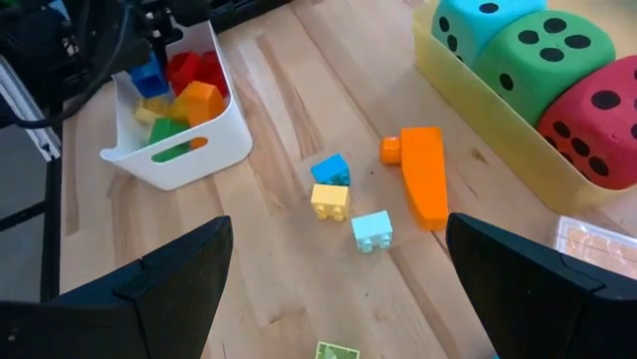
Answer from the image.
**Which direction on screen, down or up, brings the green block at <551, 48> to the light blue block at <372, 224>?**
down

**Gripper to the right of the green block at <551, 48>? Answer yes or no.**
no

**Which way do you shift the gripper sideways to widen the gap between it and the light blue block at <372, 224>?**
left

